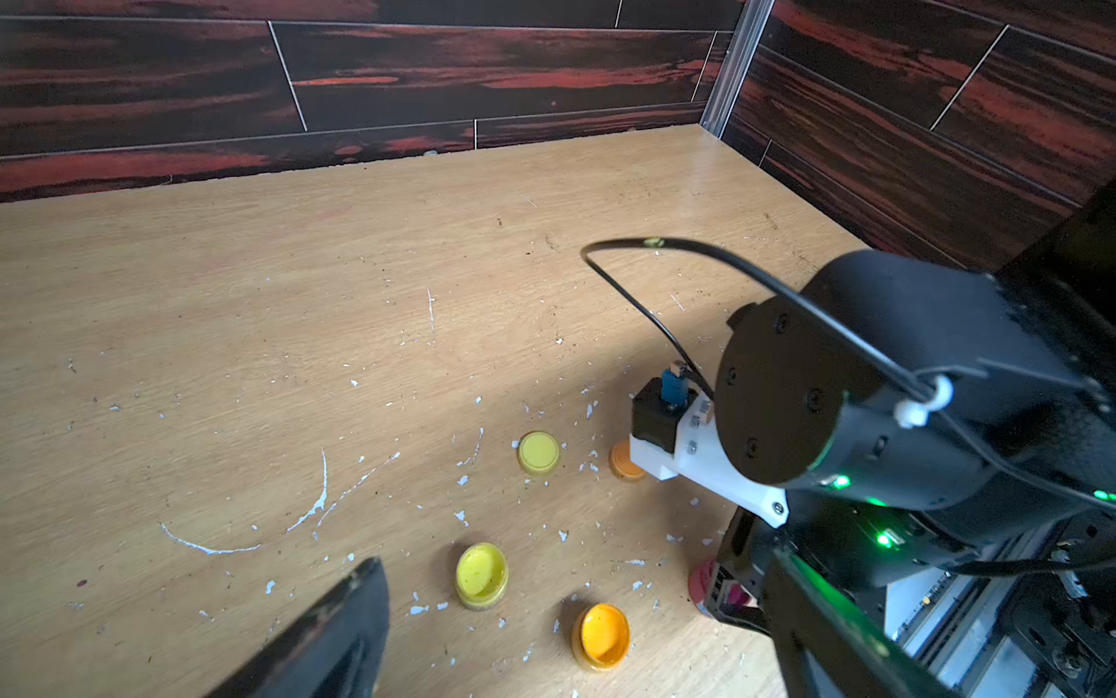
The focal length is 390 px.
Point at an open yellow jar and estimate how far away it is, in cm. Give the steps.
Location: (480, 574)
Endpoints: (456, 574), (508, 578)
Apparent size = √((508 − 456)² + (578 − 574)²) = 52 px
Physical size ≈ 3.3 cm
Depth = focal length × physical size / apparent size = 390 × 3.3 / 52 = 24.8 cm
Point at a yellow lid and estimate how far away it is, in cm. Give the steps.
Location: (539, 452)
Endpoints: (516, 453), (560, 453)
Apparent size = 560 − 516 = 44 px
Physical size ≈ 3.5 cm
Depth = focal length × physical size / apparent size = 390 × 3.5 / 44 = 31.0 cm
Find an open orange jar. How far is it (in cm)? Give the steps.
Location: (600, 635)
Endpoints: (571, 637), (630, 637)
Apparent size = 630 − 571 = 59 px
Physical size ≈ 3.6 cm
Depth = focal length × physical size / apparent size = 390 × 3.6 / 59 = 23.8 cm
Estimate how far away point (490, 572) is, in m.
0.25
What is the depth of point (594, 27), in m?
0.58
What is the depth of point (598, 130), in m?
0.71
